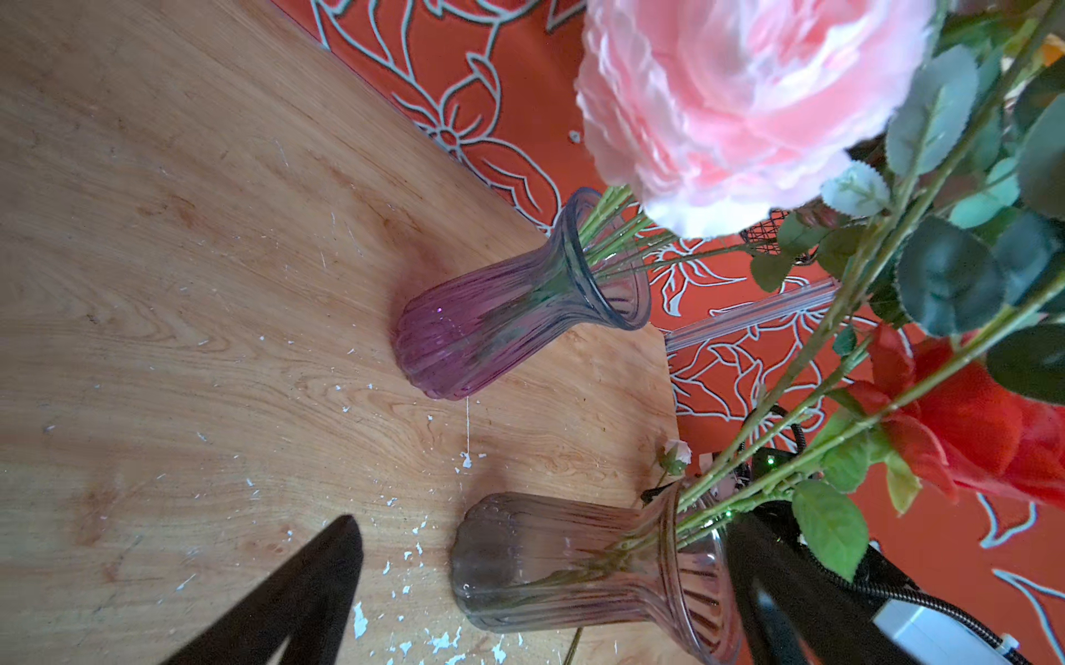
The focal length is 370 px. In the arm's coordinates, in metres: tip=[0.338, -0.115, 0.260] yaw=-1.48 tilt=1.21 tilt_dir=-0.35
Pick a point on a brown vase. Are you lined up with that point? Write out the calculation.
Brown vase: pixel (541, 569)
Where the gripper would land if lowered vertically: (246, 554)
Gap right in the picture ≈ 0.161 m
Gap up in the picture ≈ -0.011 m
Picture right, in the arm's axes = (cos(yaw), sin(yaw)) = (cos(-1.48), sin(-1.48)) = (0.091, -0.996)
Picture up, in the arm's axes = (-sin(yaw), cos(yaw)) = (0.996, 0.091)
Move = gap right × picture right + gap up × picture up = 0.161 × (0.091, -0.996) + (-0.011) × (0.996, 0.091) = (0.004, -0.161) m
New position = tip + move = (0.338, -0.115) + (0.004, -0.161) = (0.342, -0.276) m
Distance to move = √(0.004² + (-0.161)²) = 0.161 m
Lined up (within 0.02 m)? 0.161 ≥ 0.02, so no
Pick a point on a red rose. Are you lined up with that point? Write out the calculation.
Red rose: pixel (982, 439)
Where the gripper would land if lowered vertically: (246, 554)
Gap right in the picture ≈ 0.126 m
Gap up in the picture ≈ 0.027 m
Picture right, in the arm's axes = (cos(yaw), sin(yaw)) = (cos(-1.48), sin(-1.48)) = (0.091, -0.996)
Picture up, in the arm's axes = (-sin(yaw), cos(yaw)) = (0.996, 0.091)
Move = gap right × picture right + gap up × picture up = 0.126 × (0.091, -0.996) + 0.027 × (0.996, 0.091) = (0.038, -0.123) m
New position = tip + move = (0.338, -0.115) + (0.038, -0.123) = (0.376, -0.238) m
Distance to move = √(0.038² + (-0.123)²) = 0.129 m
Lined up (within 0.02 m)? 0.129 ≥ 0.02, so no
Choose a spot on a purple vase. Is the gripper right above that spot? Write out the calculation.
Purple vase: pixel (493, 315)
Where the gripper would land if lowered vertically: (246, 554)
Gap right in the picture ≈ 0.080 m
Gap up in the picture ≈ 0.147 m
Picture right, in the arm's axes = (cos(yaw), sin(yaw)) = (cos(-1.48), sin(-1.48)) = (0.091, -0.996)
Picture up, in the arm's axes = (-sin(yaw), cos(yaw)) = (0.996, 0.091)
Move = gap right × picture right + gap up × picture up = 0.080 × (0.091, -0.996) + 0.147 × (0.996, 0.091) = (0.154, -0.066) m
New position = tip + move = (0.338, -0.115) + (0.154, -0.066) = (0.492, -0.181) m
Distance to move = √(0.154² + (-0.066)²) = 0.168 m
Lined up (within 0.02 m)? 0.168 ≥ 0.02, so no
